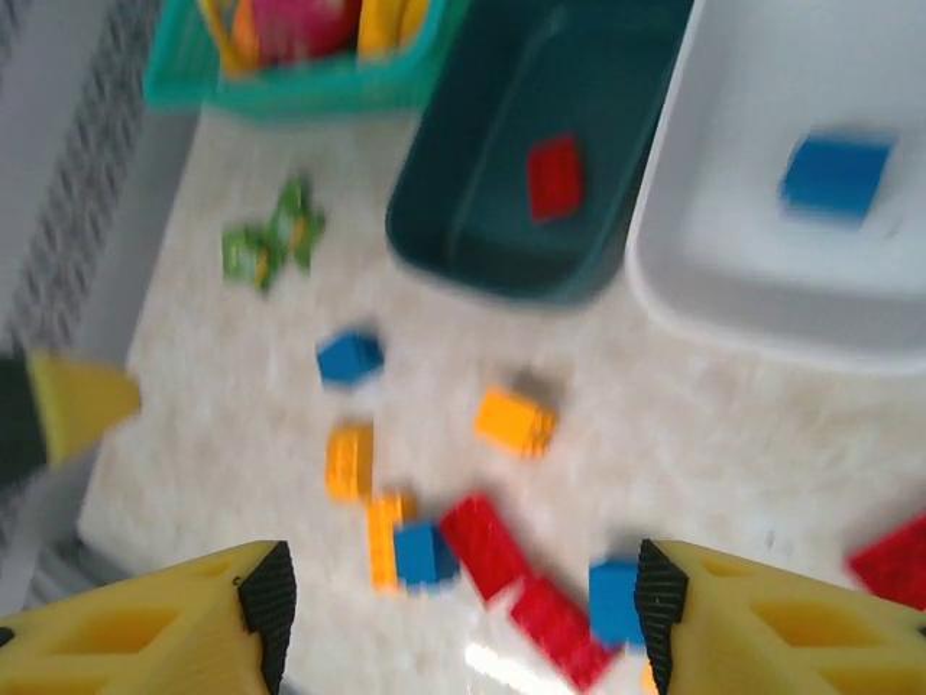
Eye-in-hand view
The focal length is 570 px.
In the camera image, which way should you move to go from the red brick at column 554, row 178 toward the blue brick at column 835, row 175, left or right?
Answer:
right
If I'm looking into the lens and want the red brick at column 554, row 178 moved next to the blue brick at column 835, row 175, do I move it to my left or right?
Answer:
left
